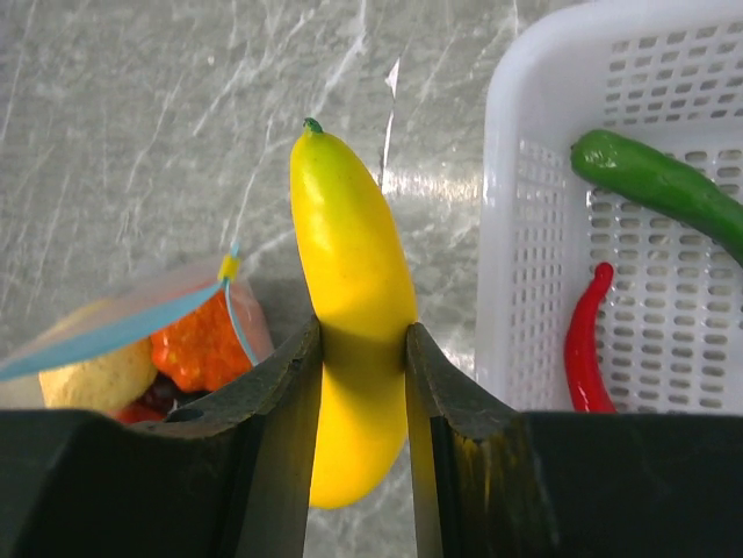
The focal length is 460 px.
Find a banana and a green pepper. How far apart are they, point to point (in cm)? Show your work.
Banana: at (356, 273), depth ≈ 12.8 cm
Green pepper: at (618, 163), depth ≈ 24.7 cm
Gap in the image plane ≈ 14.9 cm
Depth gap = 24.7 - 12.8 = 11.9 cm
Straight-line distance = √(gap in the image plane² + depth gap²) = √(14.9² + 11.9²) = 19.1 cm
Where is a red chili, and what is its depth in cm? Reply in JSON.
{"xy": [589, 395], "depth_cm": 27.0}
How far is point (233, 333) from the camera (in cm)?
31.9
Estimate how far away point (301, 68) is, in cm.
36.3
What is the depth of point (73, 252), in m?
0.499
